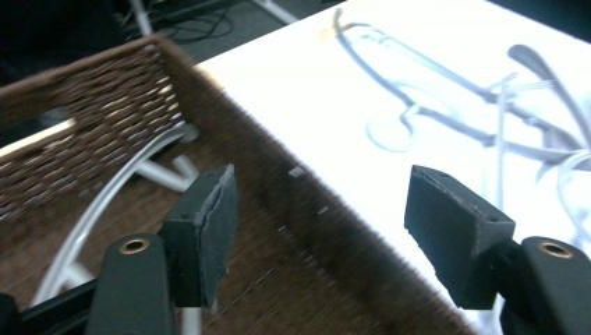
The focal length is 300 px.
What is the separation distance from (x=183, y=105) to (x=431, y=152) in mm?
278

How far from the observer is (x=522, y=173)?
337mm

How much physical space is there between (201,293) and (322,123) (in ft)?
1.034

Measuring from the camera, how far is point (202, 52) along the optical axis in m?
1.598

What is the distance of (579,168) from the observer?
34.4cm

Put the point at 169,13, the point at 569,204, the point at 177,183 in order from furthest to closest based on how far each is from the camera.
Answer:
the point at 169,13, the point at 569,204, the point at 177,183

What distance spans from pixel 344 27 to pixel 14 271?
0.501 meters

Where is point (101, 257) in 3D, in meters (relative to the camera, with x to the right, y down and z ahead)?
(-0.166, 0.077, 0.257)

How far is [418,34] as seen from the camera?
19.51 inches

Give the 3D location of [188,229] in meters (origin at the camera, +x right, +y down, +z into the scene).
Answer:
(-0.024, 0.014, 0.068)

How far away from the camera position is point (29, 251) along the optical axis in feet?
0.840

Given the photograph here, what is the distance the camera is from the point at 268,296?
0.246 m

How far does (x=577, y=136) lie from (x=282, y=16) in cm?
168.5

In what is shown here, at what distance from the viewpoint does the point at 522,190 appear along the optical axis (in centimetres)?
32.4

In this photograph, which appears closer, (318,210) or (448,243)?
(448,243)

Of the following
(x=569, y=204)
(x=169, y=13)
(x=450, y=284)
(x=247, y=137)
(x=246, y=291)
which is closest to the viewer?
(x=450, y=284)

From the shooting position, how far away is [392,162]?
0.338 m

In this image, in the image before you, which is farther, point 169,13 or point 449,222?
point 169,13

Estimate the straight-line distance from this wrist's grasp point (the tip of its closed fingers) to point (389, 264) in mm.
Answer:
75

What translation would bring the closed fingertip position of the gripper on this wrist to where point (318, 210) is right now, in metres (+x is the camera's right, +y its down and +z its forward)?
(0.005, 0.019, 0.080)

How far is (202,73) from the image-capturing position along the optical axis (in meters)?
0.231

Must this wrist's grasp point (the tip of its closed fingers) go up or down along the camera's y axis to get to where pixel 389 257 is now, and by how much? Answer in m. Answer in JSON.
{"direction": "down", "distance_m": 0.039}

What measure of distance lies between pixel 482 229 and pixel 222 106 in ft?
0.632

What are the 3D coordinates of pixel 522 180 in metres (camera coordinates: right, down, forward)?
(0.250, 0.014, 0.331)

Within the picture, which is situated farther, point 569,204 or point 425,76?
point 425,76

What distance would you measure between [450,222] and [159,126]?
303mm

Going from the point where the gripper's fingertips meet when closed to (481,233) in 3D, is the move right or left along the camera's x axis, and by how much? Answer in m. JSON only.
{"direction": "right", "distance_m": 0.033}
